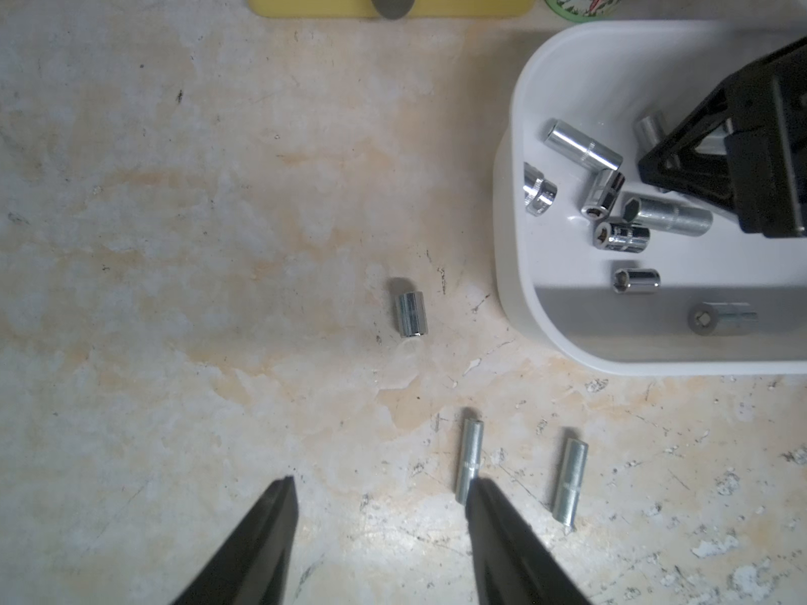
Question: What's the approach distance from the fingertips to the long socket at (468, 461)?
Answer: About 8.0 cm

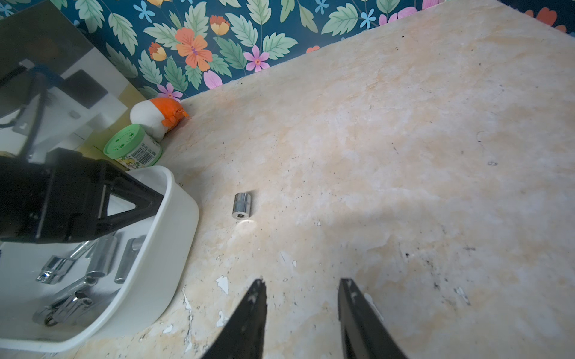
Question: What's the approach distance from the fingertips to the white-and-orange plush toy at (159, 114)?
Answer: About 32.1 cm

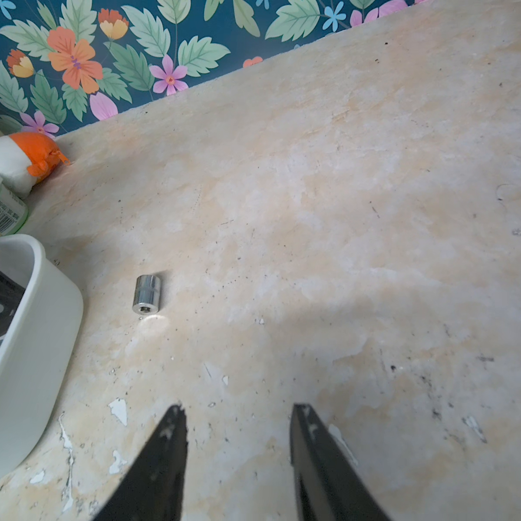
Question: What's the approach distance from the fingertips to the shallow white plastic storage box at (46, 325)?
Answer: About 10.1 cm

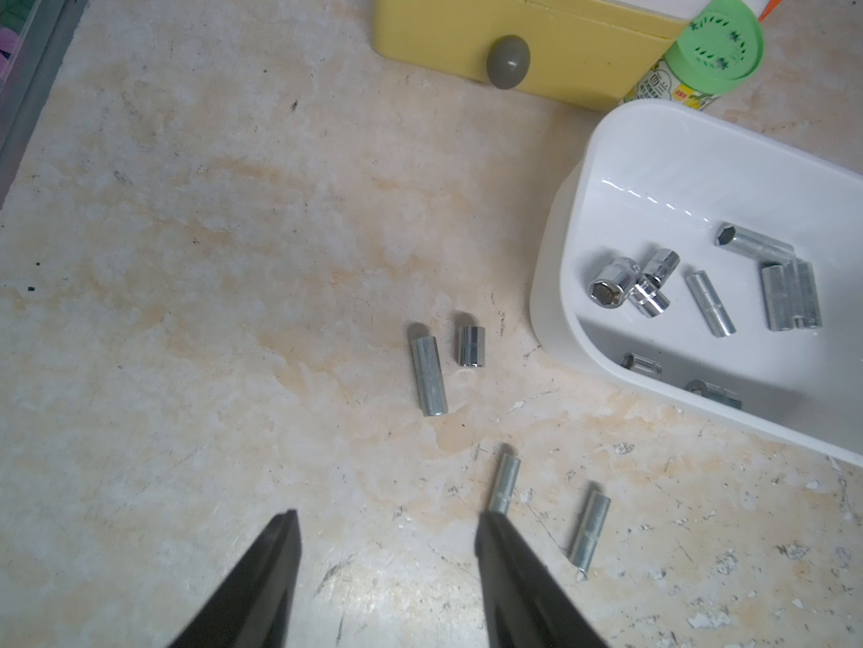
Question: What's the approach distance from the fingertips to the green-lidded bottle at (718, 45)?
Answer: About 24.0 cm

